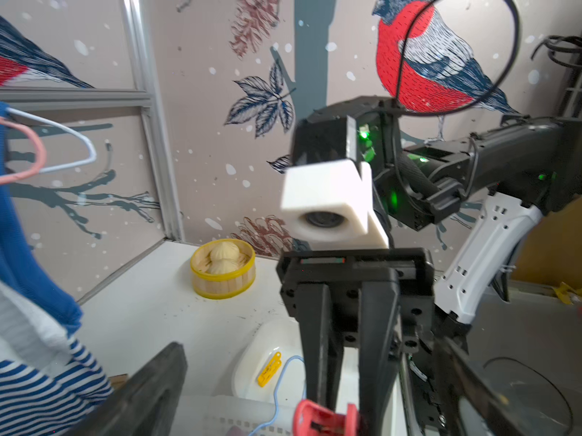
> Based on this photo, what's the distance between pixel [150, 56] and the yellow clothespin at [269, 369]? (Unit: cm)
77.4cm
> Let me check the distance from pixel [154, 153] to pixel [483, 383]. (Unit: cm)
87.7cm
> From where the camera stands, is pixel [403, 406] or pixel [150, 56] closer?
pixel [403, 406]
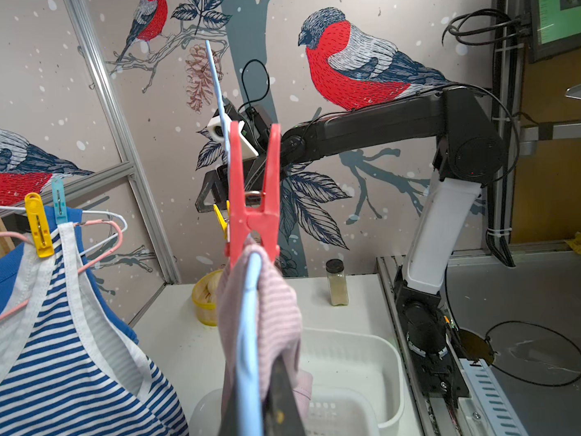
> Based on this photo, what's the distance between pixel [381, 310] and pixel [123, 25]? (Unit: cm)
98.5cm
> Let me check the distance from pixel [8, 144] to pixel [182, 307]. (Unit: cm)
58.4cm
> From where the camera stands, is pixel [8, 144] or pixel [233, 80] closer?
pixel [8, 144]
